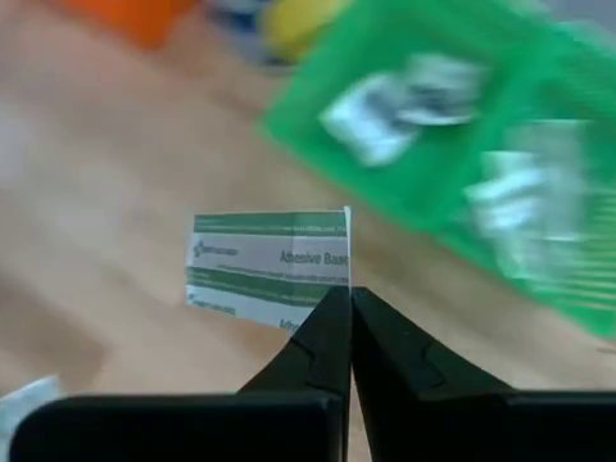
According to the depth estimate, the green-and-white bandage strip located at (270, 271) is 13cm from the camera.
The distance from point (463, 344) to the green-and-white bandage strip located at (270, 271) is 19cm.
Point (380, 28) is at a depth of 30cm.
